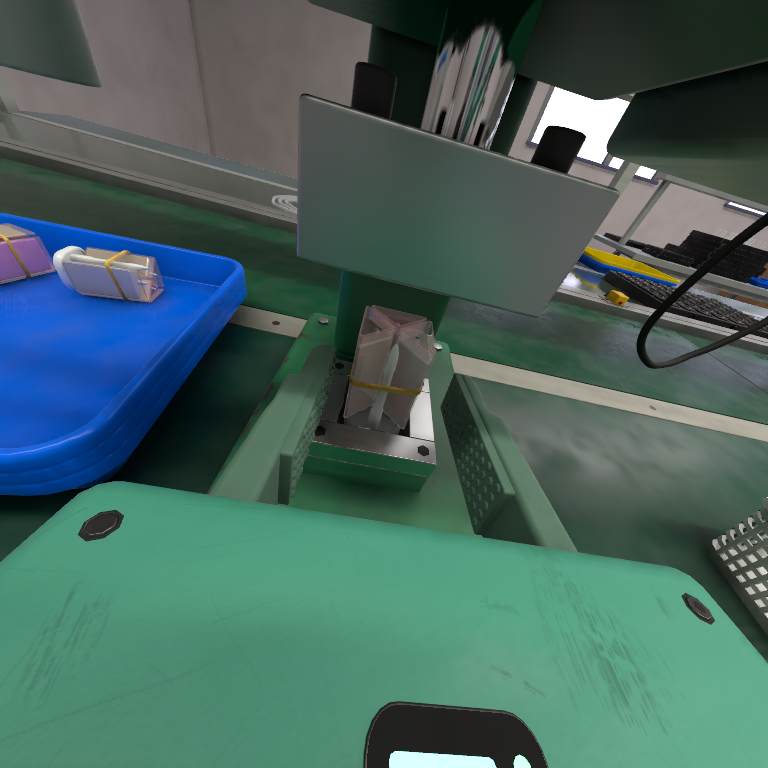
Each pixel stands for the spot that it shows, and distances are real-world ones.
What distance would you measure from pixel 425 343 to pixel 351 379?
4.0 cm

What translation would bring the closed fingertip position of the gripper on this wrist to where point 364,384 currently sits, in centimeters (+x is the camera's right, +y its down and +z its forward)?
(-1.3, 0.7, -2.0)

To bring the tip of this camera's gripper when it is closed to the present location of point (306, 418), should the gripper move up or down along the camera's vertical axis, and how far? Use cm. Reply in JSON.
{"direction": "down", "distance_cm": 1.7}

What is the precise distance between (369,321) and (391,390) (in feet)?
0.119

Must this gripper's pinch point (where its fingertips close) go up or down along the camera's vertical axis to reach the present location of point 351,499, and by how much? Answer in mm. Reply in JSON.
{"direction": "down", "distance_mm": 68}

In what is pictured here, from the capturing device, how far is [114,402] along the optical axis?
14.2 centimetres

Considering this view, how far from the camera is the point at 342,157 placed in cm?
6.3

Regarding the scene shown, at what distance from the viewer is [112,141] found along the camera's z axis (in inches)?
33.21

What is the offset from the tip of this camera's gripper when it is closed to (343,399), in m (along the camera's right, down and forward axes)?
(-0.028, 0.016, 0.018)

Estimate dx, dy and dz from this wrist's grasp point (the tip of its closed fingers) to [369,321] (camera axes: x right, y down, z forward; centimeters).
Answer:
(-1.1, -2.4, -1.1)

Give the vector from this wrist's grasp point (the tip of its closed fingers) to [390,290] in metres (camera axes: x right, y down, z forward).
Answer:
(0.000, -0.057, 0.040)

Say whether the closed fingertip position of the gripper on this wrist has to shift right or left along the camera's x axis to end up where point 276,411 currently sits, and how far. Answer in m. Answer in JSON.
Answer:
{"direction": "left", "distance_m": 0.036}

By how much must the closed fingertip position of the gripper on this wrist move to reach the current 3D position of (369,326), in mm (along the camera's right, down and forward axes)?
(-11, -21, -15)

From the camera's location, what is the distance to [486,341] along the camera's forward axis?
1.324 ft

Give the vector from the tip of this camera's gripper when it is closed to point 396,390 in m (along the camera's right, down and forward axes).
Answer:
(0.002, 0.010, -0.018)

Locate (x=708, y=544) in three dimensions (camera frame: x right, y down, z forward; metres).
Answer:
(0.261, 0.129, 0.220)

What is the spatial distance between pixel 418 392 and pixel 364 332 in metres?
0.038

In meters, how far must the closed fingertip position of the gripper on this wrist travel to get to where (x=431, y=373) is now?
0.106

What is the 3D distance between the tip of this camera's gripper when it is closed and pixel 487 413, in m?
0.056

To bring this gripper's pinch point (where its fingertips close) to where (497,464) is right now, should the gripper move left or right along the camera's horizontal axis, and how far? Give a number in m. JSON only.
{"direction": "right", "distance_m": 0.032}
